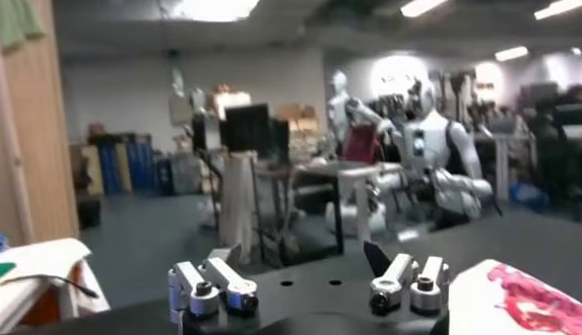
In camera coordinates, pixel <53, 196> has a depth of 81.0 inches.
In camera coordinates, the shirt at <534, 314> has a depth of 15.3 inches.
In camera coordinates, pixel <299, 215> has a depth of 157.4 inches.
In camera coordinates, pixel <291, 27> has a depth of 263.4 inches.
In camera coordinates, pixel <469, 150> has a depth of 74.2 inches.
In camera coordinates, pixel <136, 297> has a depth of 91.7 inches.
